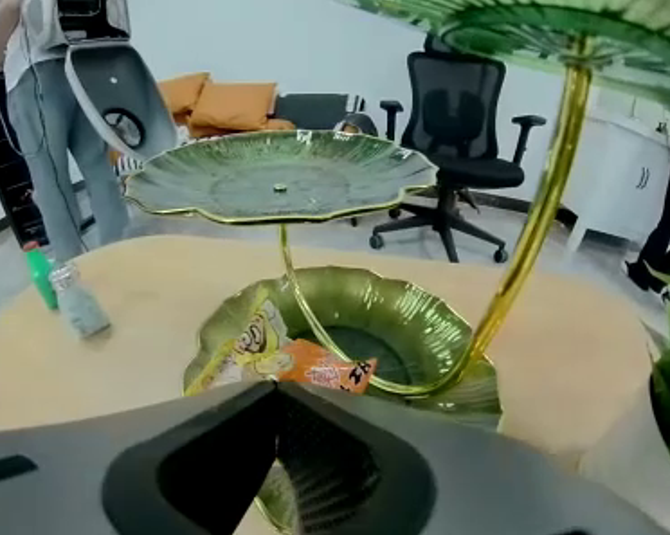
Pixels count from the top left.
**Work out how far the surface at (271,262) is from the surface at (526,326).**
Looks like 34.8 centimeters.

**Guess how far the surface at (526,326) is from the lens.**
Close to 32.3 centimeters.

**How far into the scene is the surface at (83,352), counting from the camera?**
Close to 21.2 centimeters.

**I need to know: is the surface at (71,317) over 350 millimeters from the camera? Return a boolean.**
false

